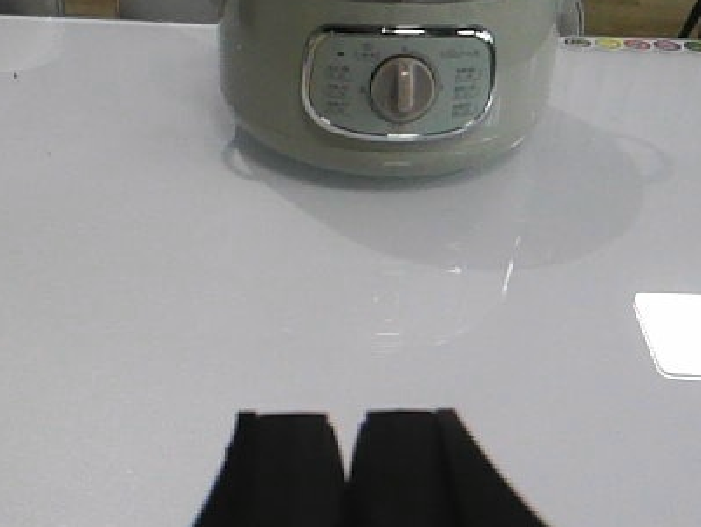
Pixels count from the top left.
**I'd like the distance from the camera to the spot at x=220, y=232.
1: 119.5 cm
2: 54.9 cm**
2

**I'd like the distance from the camera to the spot at x=147, y=189.
1: 28.0 cm
2: 13.3 cm
3: 6.3 cm
4: 58.9 cm**
4

**I'd like the distance from the camera to the spot at x=560, y=192.
1: 20.4 cm
2: 60.5 cm
3: 35.1 cm**
2

**I'd like the distance from the camera to the spot at x=285, y=232.
1: 101.3 cm
2: 186.2 cm
3: 55.2 cm
4: 342.0 cm**
3

**I'd like the distance from the camera to the spot at x=351, y=505.
1: 9.7 cm
2: 3.0 cm
3: 1.6 cm
4: 5.4 cm**
1

**I'd like the distance from the camera to the spot at x=260, y=403.
1: 91.3 cm
2: 416.5 cm
3: 195.1 cm
4: 42.8 cm**
4

